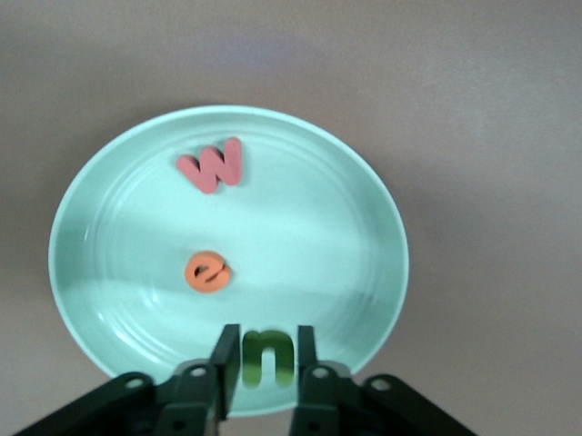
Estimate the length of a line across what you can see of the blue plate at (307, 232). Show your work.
Physical size ≈ 18.8 cm
Edges: (49, 251), (404, 232)
Apparent size = √((404 − 49)² + (251 − 232)²) = 356 px
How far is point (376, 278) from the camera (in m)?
0.21
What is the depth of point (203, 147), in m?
0.18
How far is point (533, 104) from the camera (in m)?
0.20
